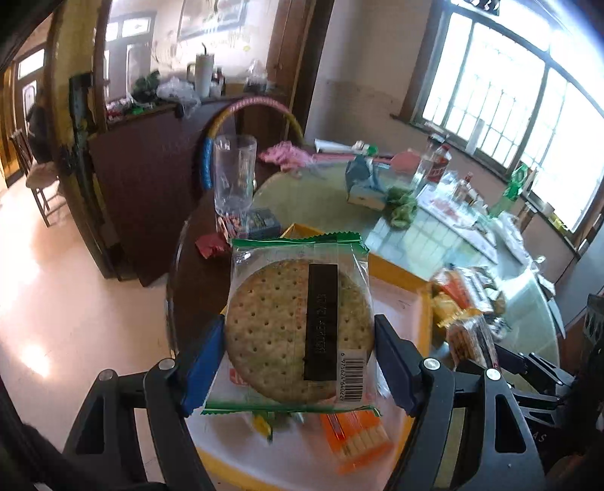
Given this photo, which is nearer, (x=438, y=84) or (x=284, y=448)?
(x=284, y=448)

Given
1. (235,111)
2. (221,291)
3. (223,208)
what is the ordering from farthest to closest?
(235,111), (223,208), (221,291)

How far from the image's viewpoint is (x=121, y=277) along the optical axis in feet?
3.47

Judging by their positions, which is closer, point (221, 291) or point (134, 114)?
point (221, 291)

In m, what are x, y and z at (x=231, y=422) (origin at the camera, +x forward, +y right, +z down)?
(0.178, -0.067, 0.164)

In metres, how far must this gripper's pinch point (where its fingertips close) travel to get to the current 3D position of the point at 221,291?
0.22

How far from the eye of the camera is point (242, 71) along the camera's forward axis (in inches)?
42.40

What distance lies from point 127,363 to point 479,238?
1.48 meters

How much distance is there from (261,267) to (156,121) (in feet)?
3.71

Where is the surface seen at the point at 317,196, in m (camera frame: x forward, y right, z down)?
(0.498, 0.040, -0.128)

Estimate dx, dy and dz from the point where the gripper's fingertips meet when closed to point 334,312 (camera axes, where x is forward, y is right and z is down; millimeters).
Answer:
(-27, 16, -9)

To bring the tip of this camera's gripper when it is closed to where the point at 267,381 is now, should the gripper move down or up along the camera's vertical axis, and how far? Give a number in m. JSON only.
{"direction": "down", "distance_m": 0.020}

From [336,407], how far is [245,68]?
1615 millimetres

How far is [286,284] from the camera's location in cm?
11.1

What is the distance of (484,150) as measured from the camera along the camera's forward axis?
1222 millimetres

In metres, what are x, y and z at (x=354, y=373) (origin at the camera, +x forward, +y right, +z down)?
(0.091, 0.024, 0.052)

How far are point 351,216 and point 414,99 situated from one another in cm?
149.6

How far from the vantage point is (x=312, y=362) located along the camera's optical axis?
0.09 metres

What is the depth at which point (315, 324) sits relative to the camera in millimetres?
101

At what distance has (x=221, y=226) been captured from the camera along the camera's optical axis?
38.9 cm

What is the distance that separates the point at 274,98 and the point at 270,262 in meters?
1.60

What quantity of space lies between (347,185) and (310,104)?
148.1cm

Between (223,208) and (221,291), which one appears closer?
(221,291)

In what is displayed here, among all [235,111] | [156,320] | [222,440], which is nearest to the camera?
[222,440]

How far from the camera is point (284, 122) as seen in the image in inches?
58.16

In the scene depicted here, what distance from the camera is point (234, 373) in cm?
9.5

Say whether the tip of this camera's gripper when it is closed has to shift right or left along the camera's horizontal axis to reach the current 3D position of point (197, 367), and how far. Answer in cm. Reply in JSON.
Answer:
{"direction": "left", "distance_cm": 3.9}
